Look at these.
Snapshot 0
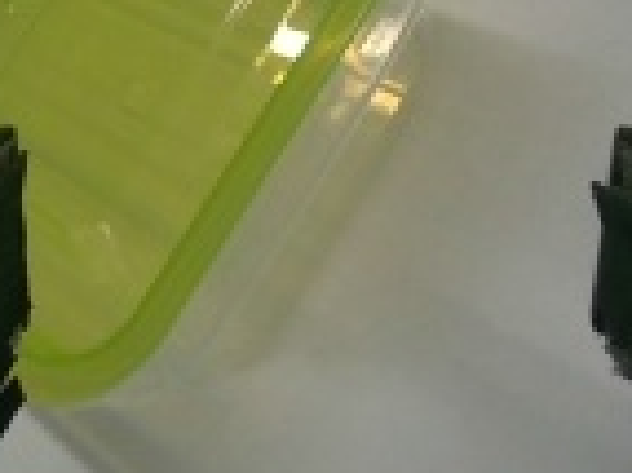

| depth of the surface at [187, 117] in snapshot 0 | 0.211 metres. |
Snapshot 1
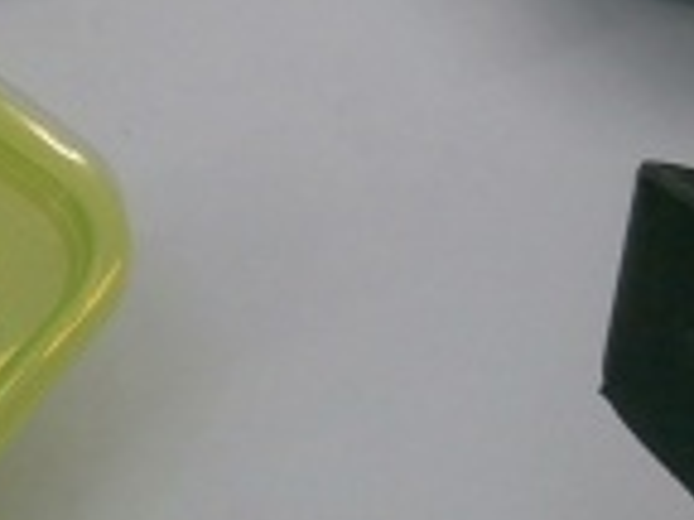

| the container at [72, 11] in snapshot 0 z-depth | 0.228 metres. |
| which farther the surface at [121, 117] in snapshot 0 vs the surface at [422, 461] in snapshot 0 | The surface at [121, 117] in snapshot 0. |
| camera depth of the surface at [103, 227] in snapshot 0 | 0.212 metres. |
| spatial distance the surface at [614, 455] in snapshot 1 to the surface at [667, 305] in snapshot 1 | 0.151 metres. |
